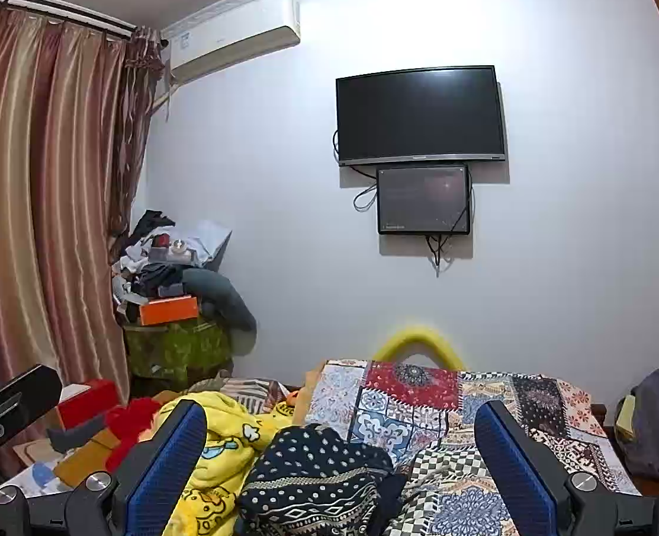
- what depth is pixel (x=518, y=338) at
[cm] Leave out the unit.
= 141.2
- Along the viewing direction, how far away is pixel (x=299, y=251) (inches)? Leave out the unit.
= 69.1
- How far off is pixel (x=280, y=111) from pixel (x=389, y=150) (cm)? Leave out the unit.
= 63.2
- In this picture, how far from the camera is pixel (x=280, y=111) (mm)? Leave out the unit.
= 1727
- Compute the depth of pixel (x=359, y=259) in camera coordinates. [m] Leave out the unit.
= 1.649
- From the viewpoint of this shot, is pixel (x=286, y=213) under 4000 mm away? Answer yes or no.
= Yes.
